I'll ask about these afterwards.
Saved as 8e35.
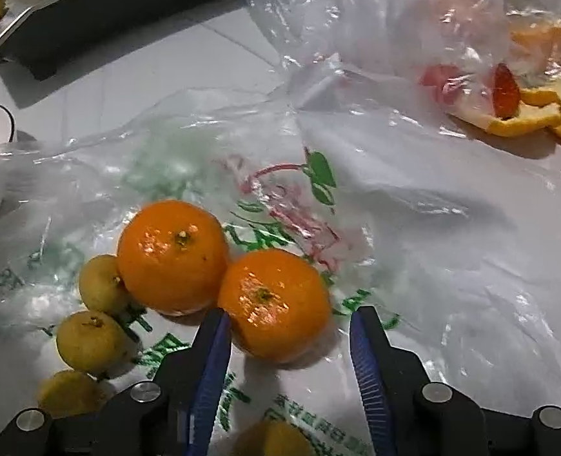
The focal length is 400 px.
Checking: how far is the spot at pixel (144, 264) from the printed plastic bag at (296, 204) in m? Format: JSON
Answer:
{"answer_m": 0.067}
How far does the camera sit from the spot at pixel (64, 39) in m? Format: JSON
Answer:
{"answer_m": 0.286}
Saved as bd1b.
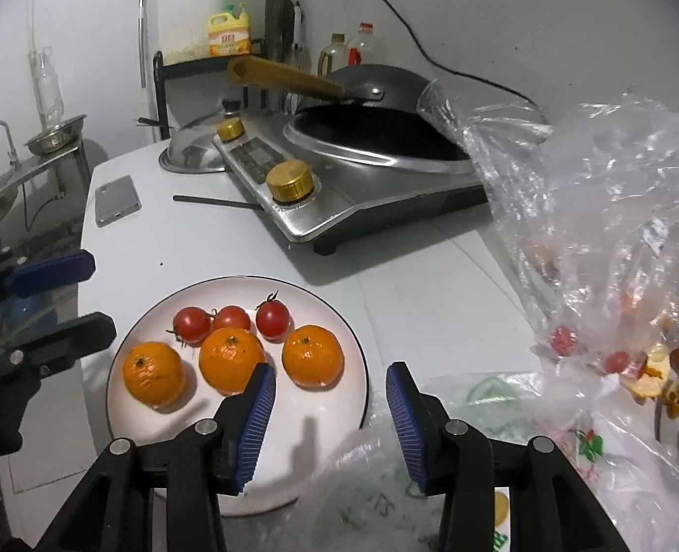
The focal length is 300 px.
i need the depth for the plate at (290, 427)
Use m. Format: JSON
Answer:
{"answer_m": 0.173}
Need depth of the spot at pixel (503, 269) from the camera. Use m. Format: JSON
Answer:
{"answer_m": 0.322}
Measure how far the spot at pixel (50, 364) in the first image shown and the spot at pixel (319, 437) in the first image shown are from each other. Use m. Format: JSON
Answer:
{"answer_m": 0.115}
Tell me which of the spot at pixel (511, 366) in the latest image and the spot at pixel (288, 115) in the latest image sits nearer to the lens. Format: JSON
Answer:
{"answer": "spot at pixel (511, 366) in the latest image"}
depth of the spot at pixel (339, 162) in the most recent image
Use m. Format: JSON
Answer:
{"answer_m": 0.302}
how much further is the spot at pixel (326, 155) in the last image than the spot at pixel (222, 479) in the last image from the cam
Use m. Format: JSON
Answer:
{"answer_m": 0.255}
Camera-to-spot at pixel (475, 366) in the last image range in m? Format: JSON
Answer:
{"answer_m": 0.225}
